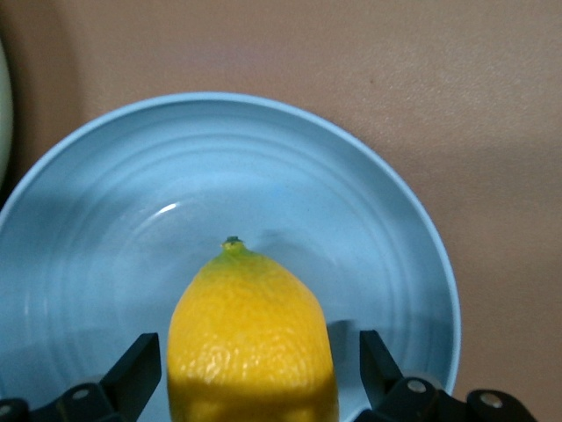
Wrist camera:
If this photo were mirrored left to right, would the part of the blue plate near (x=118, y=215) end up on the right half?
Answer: yes
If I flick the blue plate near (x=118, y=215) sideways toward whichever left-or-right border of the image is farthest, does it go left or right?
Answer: right
